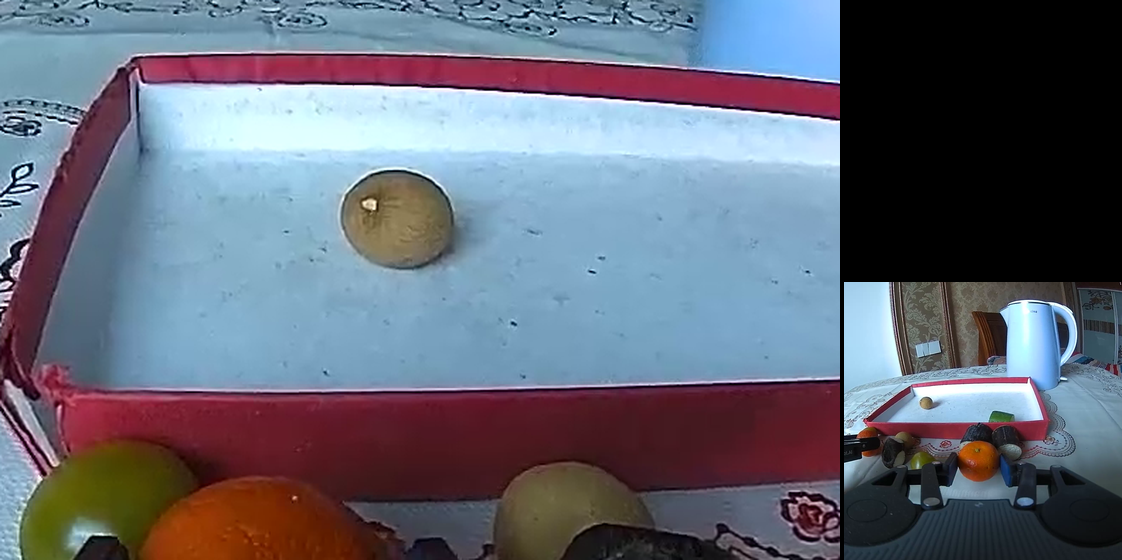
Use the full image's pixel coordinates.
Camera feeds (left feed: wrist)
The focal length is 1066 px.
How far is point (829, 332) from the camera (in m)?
0.278
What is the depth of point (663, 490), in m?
0.222
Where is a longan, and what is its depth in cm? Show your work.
Pixel: (398, 216)
Opposite edges: (340, 220), (455, 220)
Span in pixels = 455 - 340 = 115 px
Actual span ≈ 3.3 cm
Distance = focal length · actual span / span in pixels = 1066 · 3.3 / 115 = 30.6 cm
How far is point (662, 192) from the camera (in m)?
0.351
